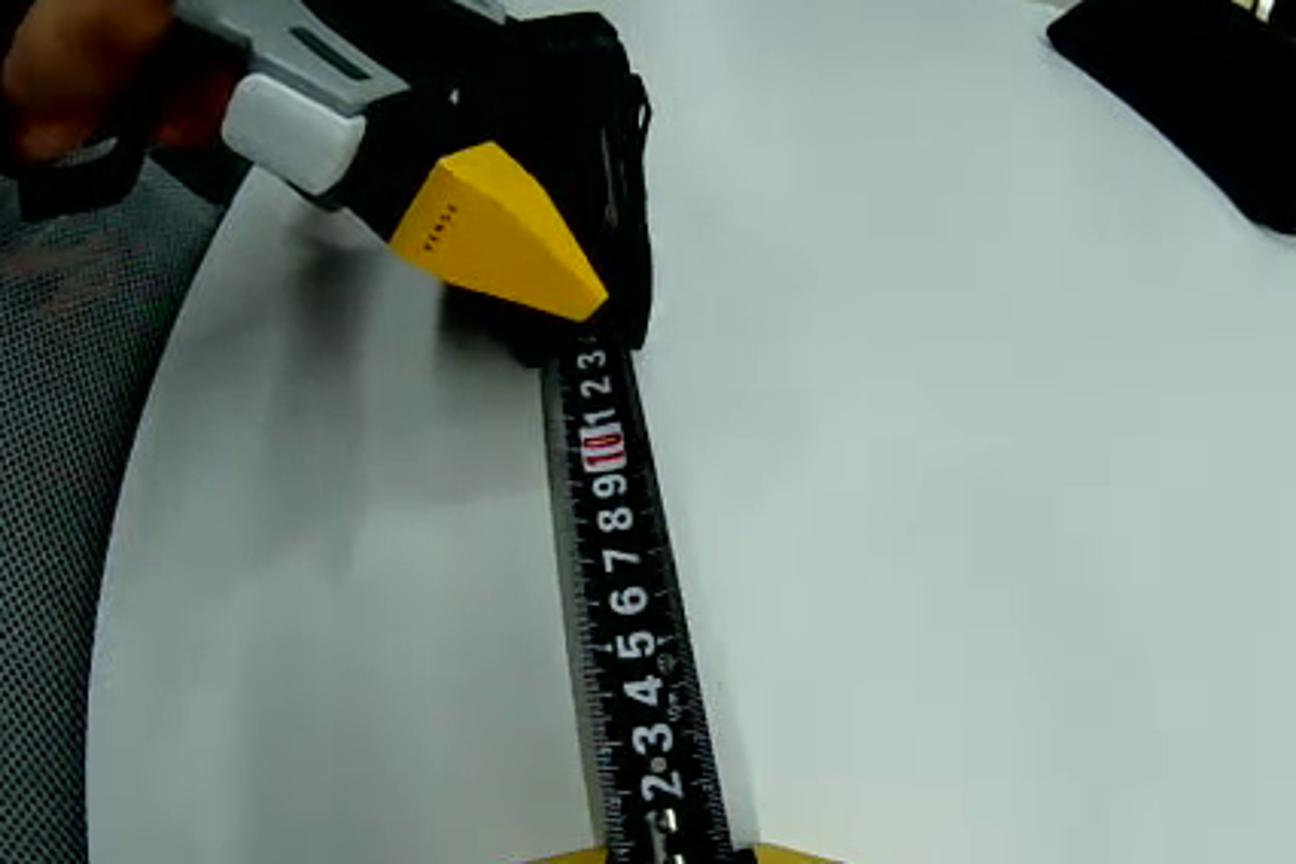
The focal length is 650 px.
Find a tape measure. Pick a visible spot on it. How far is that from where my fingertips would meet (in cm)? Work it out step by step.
Where the fingertips would meet: pixel (699, 821), depth ≈ 12.5 cm
Tape measure: pixel (643, 713), depth ≈ 11.4 cm
Ahead = object depth - fingertip depth = 11.4 - 12.5 = -1.1 cm
Right of the fingertips ≈ -1.1 cm
Down from the fingertips ≈ -2.8 cm
Distance = √(ahead² + right² + down²) = √((-1.1)² + (-1.1)² + (-2.8)²) = 3.2 cm
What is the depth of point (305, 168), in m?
0.11
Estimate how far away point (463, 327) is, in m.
0.20
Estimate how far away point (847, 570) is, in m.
0.15
